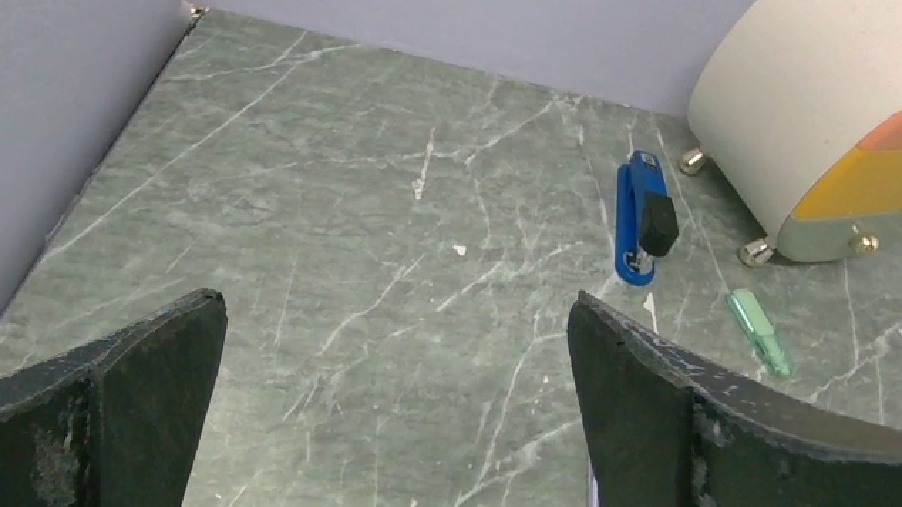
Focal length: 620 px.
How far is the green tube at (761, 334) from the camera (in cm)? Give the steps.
True size: about 8.4 cm
Endpoints: (736, 289), (785, 376)
Size in the image = sqrt((785 - 736)^2 + (376 - 289)^2) = 100 px
Distance from the camera = focal length * true size / size in the image = 620 * 8.4 / 100 = 52.1 cm
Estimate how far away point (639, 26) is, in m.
0.661
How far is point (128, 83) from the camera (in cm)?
61.5
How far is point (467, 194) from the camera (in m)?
0.594
